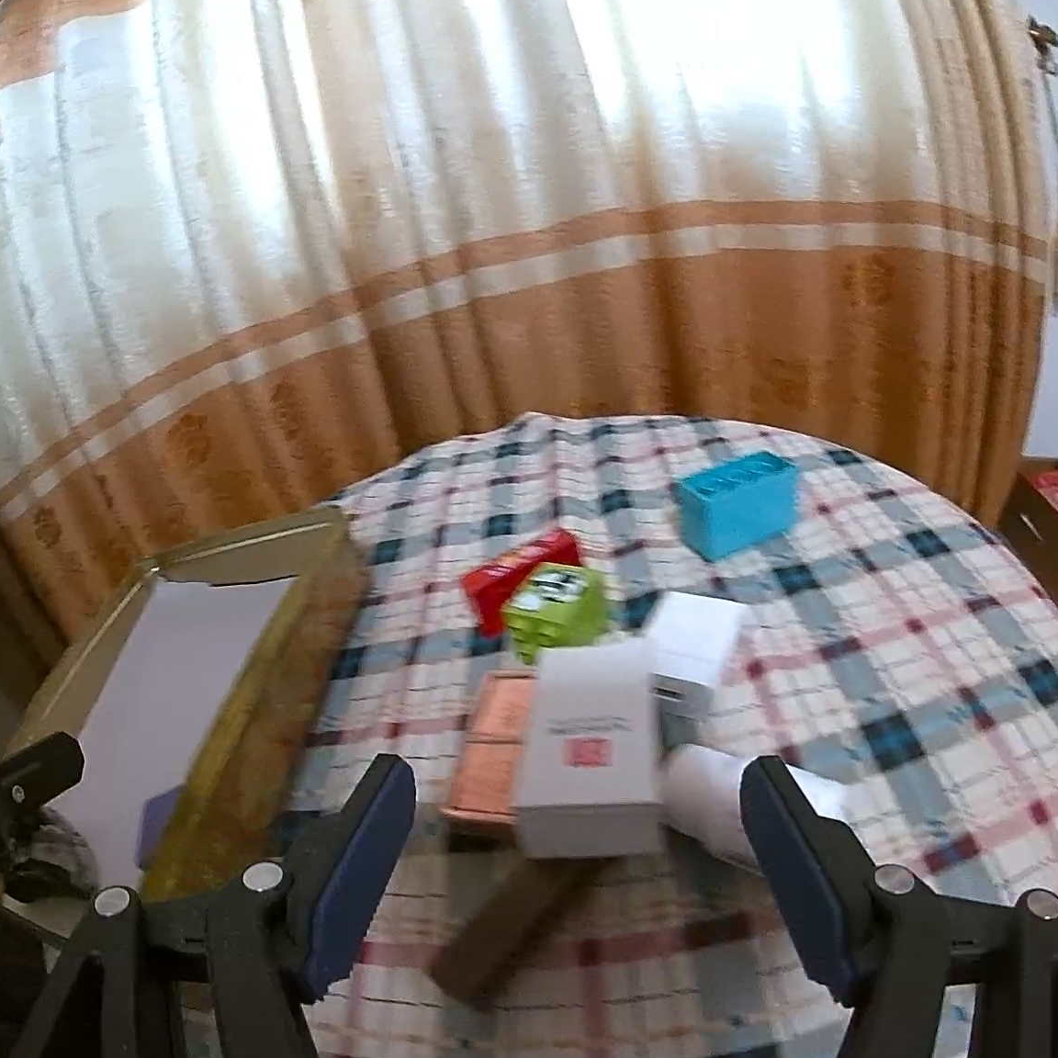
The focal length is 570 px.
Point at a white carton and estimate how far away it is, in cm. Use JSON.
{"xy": [586, 795], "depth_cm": 14.6}
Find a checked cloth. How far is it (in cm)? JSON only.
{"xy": [668, 1036], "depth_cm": 12.7}
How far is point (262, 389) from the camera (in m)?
0.56
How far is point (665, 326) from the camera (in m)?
0.59
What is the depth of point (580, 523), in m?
0.35
